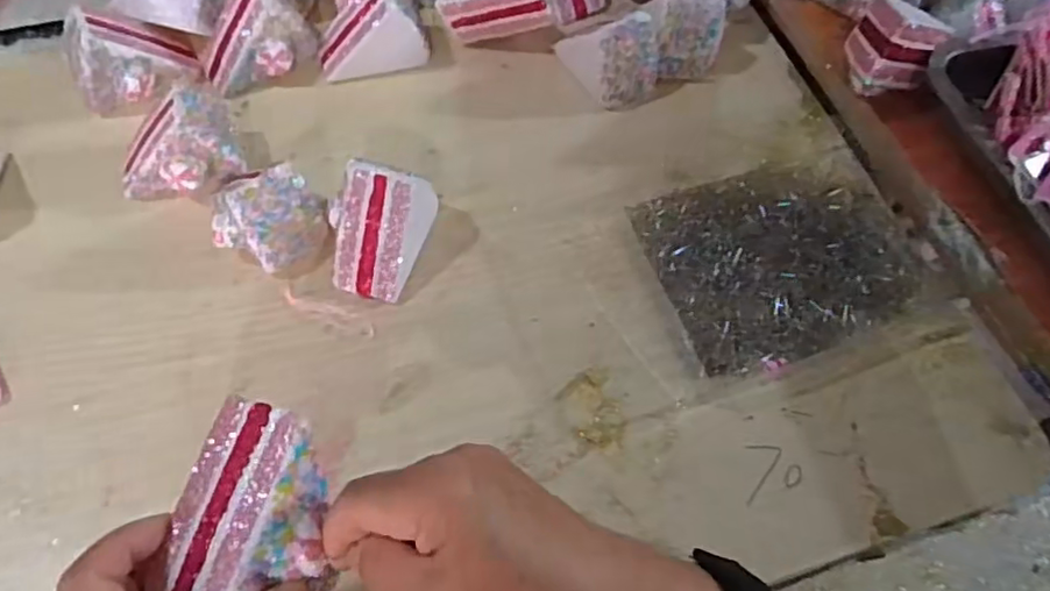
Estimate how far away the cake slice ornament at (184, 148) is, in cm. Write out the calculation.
Opposite edges: (124, 166), (247, 166)
True span: about 9.0 cm
Span in the image = 247 - 124 = 123 px
Focal length: about 710 px
Depth = focal length * true span / span in the image = 710 * 9.0 / 123 = 52.0 cm
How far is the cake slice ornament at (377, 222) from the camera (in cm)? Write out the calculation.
Opposite edges: (399, 170), (352, 293)
True span: about 9.2 cm
Span in the image = sqrt((399 - 352)^2 + (293 - 170)^2) = 132 px
Depth = focal length * true span / span in the image = 710 * 9.2 / 132 = 49.5 cm
